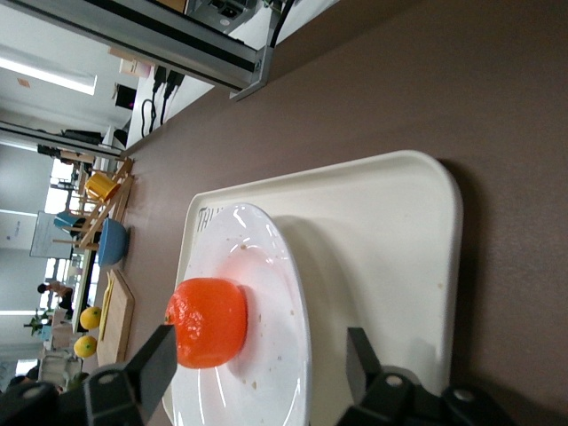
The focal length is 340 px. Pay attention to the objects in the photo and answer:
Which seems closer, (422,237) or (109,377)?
(109,377)

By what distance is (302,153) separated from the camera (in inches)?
10.74

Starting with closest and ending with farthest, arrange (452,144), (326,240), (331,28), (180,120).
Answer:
1. (452,144)
2. (326,240)
3. (331,28)
4. (180,120)

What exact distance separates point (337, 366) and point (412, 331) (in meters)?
0.059

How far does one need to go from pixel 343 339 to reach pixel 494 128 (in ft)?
0.448

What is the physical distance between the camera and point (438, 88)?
176mm

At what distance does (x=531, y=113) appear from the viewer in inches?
5.42

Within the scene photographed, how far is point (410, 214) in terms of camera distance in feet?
0.578

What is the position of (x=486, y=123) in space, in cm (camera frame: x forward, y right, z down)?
(15.2, 8.9, -4.0)

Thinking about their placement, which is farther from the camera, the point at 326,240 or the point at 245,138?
the point at 245,138

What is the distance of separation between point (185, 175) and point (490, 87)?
469mm

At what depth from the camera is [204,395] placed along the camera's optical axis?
324 millimetres

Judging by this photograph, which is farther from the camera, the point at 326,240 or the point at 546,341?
the point at 326,240

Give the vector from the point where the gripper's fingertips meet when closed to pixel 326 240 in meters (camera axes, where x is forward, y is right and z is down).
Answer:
(0.066, 0.037, -0.043)

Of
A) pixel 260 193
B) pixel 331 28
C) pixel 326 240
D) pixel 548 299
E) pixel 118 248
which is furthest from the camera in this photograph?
pixel 118 248

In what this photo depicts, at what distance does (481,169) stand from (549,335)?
70 mm

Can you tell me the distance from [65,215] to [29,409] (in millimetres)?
1214

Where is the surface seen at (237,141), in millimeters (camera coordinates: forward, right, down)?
(388, -55, -82)

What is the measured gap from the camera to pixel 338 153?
235 millimetres

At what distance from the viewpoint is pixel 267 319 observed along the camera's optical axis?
0.855 ft

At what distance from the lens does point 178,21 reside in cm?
32.2

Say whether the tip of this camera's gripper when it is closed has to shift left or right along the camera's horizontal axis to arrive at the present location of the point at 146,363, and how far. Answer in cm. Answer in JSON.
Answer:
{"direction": "left", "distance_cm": 3.9}

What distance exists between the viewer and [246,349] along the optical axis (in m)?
0.280

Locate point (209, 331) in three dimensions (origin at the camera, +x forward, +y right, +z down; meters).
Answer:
(0.263, -0.059, 0.090)

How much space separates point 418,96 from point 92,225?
3.735ft

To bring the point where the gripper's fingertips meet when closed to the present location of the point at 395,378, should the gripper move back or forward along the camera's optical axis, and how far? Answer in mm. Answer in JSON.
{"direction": "back", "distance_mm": 55}

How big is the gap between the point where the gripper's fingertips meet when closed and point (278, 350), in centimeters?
8.7
